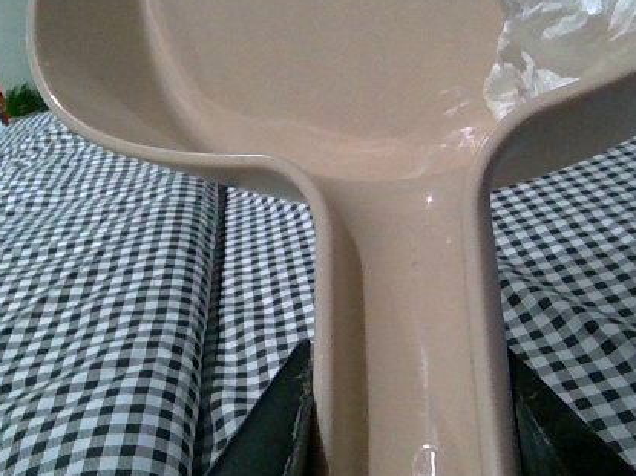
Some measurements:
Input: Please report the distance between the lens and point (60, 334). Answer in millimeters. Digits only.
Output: 579
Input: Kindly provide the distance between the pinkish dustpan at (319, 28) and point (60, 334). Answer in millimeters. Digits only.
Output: 478
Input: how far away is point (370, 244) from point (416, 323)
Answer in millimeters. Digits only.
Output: 18
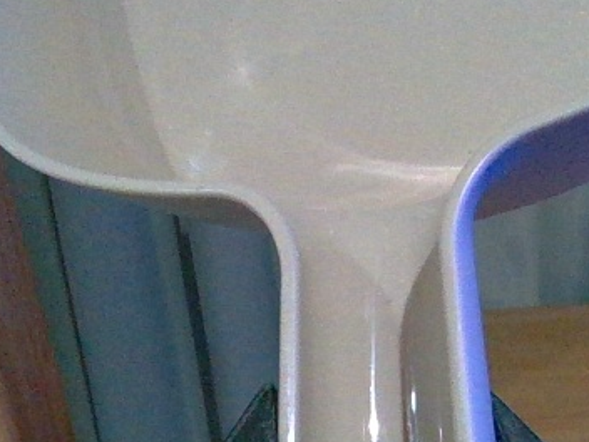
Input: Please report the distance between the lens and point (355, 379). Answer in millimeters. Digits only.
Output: 96
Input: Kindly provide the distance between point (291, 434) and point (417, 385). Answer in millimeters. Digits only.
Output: 20
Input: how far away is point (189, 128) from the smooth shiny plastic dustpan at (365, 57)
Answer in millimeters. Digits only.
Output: 57
